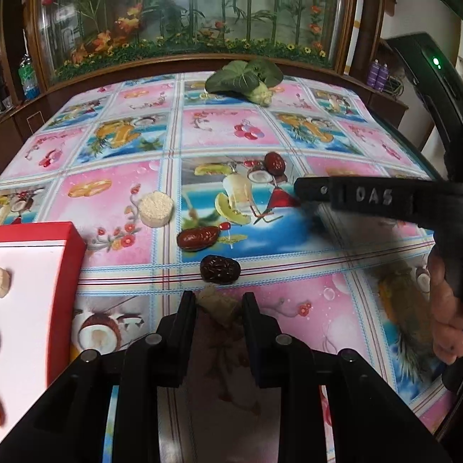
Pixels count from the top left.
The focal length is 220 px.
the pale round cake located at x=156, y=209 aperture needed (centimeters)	3.0
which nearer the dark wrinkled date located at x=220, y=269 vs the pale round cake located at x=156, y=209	dark wrinkled date
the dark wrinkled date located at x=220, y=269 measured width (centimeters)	1.8
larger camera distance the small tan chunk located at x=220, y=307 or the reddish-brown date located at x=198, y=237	reddish-brown date
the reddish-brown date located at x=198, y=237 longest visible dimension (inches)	1.2
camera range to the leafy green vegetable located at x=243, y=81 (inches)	12.2
